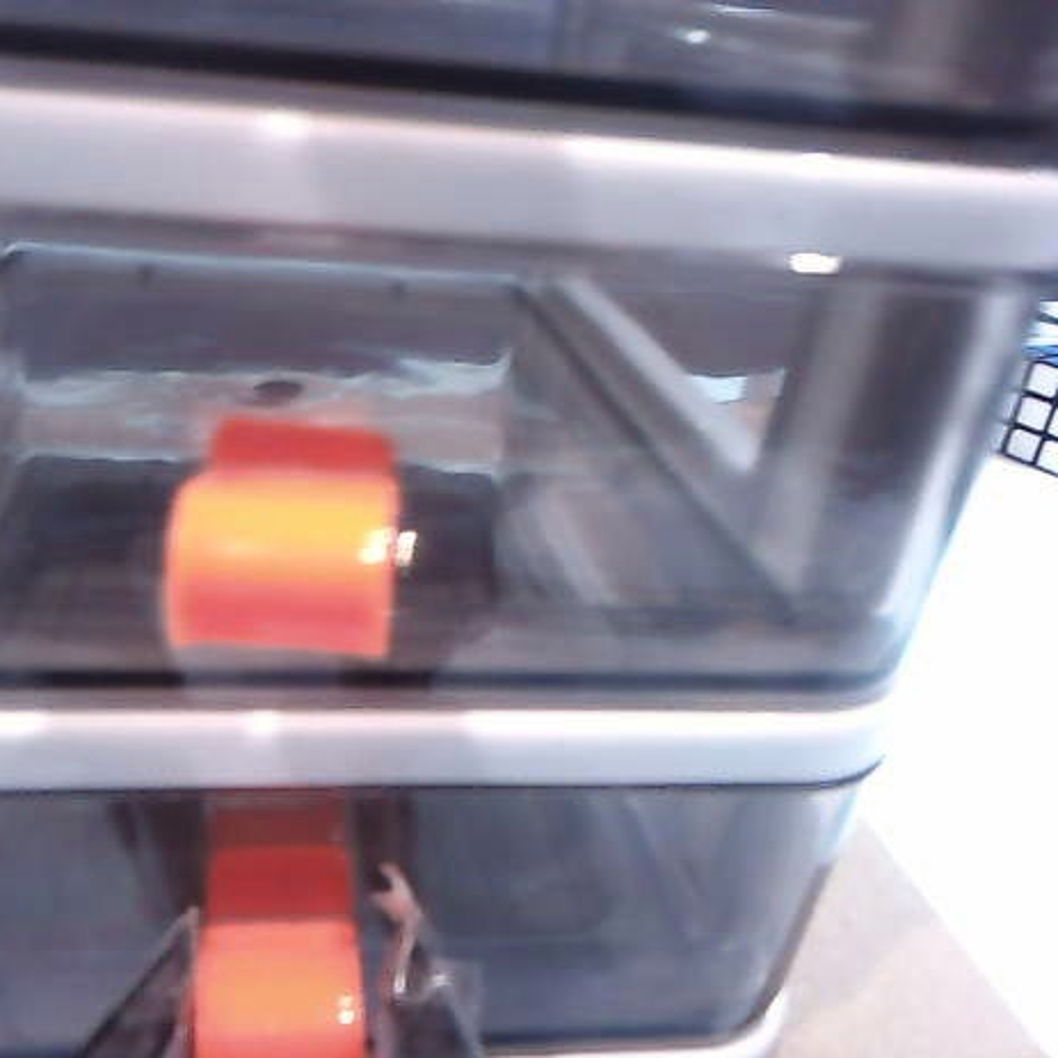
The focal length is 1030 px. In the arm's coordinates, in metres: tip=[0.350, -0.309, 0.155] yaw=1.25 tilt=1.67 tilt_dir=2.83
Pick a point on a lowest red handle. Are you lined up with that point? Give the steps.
Lowest red handle: at (279, 1004)
Going straight down, the gripper lands at: (299, 966)
Offset right in the picture: about -0.002 m
Offset up in the picture: about -0.002 m
Picture right, in the arm's axes = (cos(yaw), sin(yaw)) = (cos(1.25), sin(1.25)) = (0.315, 0.949)
Picture up, in the arm's axes = (-sin(yaw), cos(yaw)) = (-0.949, 0.315)
Move = offset right * picture right + offset up * picture up = -0.002 * (0.315, 0.949) + (-0.002) * (-0.949, 0.315) = (0.001, -0.003) m
New position = tip + move = (0.350, -0.309) + (0.001, -0.003) = (0.351, -0.312) m
Distance to move = sqrt(0.001^2 + (-0.003)^2) = 0.003 m
Lined up (within 0.02 m)? 0.003 < 0.02, so yes
